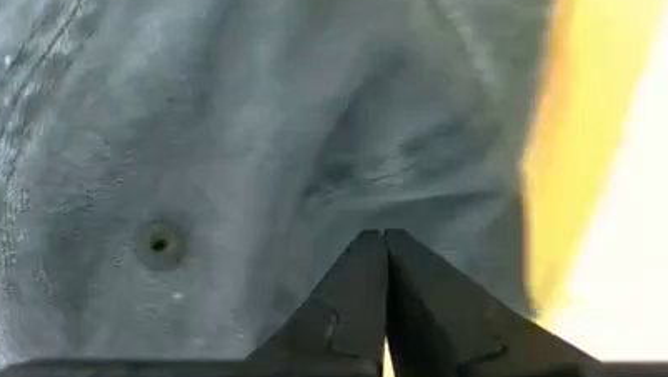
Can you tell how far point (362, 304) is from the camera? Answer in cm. 7.2 centimetres
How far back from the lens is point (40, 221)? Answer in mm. 100 millimetres
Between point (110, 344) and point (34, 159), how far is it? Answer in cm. 3.8 centimetres
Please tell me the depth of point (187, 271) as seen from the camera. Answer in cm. 10.5 centimetres
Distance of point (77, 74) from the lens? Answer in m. 0.103 metres
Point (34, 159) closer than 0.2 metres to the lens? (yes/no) yes
